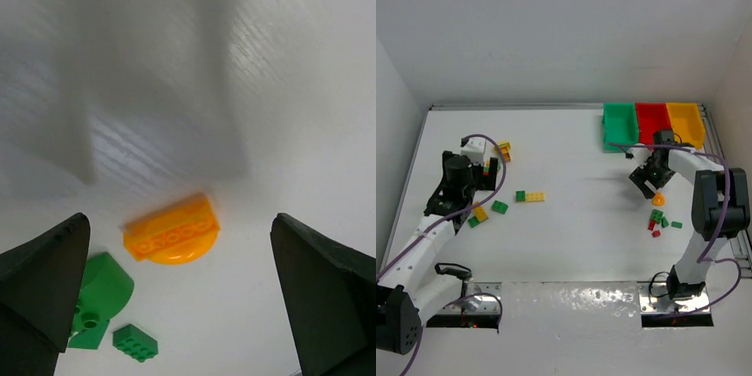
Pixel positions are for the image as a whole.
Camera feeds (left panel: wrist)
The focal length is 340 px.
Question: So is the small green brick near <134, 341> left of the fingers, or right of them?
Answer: left

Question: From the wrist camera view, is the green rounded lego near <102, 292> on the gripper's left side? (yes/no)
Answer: Yes

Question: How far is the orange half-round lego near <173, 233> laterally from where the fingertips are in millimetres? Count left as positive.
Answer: +3

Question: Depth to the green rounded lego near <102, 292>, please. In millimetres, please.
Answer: 183

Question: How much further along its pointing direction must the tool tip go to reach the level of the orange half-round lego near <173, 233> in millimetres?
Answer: 9

